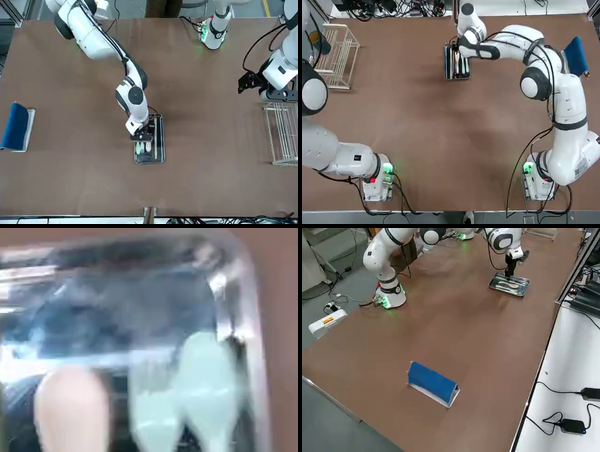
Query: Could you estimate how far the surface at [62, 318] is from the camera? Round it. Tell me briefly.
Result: 10 inches or so.
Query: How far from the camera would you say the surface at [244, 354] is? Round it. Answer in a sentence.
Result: It's about 9 inches away.
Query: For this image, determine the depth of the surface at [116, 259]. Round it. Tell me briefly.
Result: Close to 10 inches.
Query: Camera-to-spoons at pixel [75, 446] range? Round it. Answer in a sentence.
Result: The camera is 9 inches from the spoons at pixel [75, 446].
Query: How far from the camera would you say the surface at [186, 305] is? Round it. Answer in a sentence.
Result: I'd estimate 10 inches.
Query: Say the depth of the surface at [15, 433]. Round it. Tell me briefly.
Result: Estimated at 10 inches.
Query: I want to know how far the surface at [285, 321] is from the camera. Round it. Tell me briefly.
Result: Approximately 10 inches.
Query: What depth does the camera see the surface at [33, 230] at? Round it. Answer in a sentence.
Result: It's 10 inches away.
